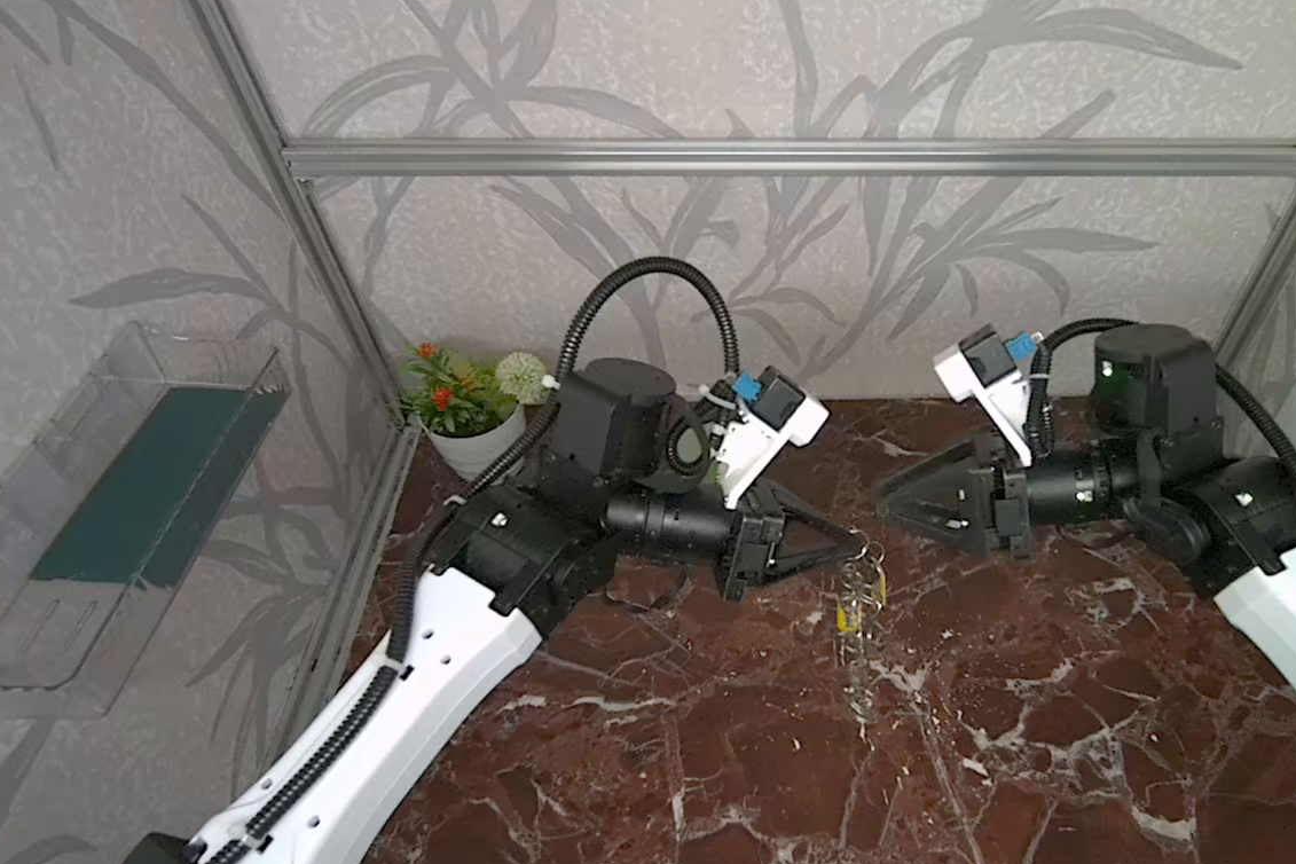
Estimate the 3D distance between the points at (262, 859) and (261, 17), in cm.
83.5
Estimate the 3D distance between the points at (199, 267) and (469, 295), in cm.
32.2
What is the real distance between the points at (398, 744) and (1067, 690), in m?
0.75
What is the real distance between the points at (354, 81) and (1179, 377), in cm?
88.1
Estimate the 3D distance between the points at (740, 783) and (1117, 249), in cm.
80.3
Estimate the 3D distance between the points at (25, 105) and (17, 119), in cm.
1.5
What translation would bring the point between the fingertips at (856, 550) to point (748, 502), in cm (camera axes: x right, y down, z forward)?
-7.6, -3.6, -5.7
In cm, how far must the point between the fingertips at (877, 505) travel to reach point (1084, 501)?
13.9
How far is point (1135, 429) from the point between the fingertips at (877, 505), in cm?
17.7
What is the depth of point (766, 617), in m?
1.01
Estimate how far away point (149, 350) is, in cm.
77.6
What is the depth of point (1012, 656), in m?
0.98
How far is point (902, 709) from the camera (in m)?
0.94
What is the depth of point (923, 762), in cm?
89.5
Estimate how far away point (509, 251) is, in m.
1.08
